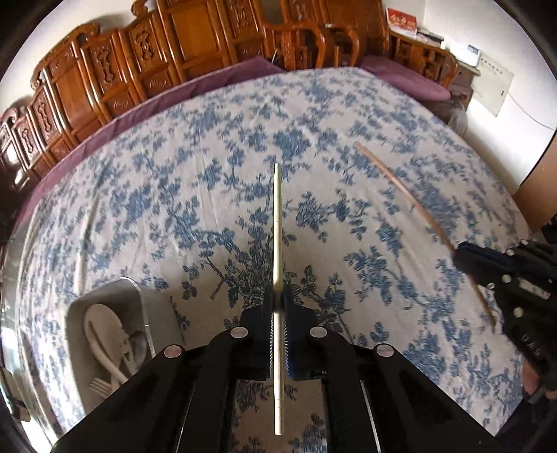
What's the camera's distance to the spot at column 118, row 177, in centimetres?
Its depth is about 28.7 centimetres.
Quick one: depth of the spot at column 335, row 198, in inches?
8.9 inches or so.
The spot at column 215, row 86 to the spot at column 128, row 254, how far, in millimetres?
approx 763 millimetres
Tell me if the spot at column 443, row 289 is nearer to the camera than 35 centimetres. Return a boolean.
True
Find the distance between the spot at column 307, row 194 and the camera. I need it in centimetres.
Maybe 23.1 centimetres.
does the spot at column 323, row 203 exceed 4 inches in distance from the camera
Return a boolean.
True
